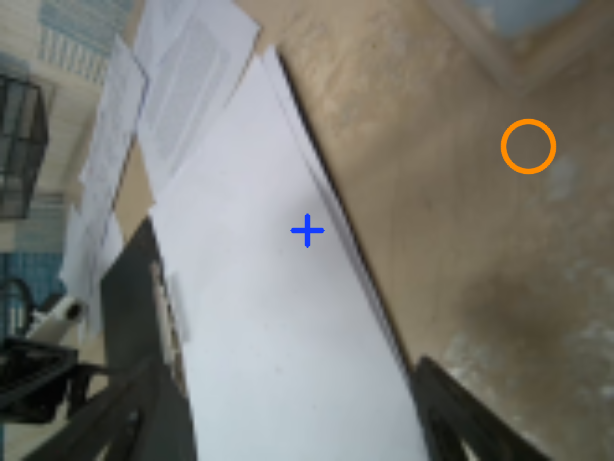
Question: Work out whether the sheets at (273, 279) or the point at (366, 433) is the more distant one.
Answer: The sheets at (273, 279)

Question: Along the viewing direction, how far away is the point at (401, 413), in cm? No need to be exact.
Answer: ~13 cm

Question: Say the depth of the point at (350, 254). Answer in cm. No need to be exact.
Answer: ~15 cm

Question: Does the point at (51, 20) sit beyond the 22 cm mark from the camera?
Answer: Yes

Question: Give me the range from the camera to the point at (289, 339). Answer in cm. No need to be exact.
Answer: ~18 cm

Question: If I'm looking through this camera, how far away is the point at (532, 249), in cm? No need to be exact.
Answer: ~11 cm

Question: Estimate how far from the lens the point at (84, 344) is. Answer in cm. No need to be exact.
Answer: ~49 cm

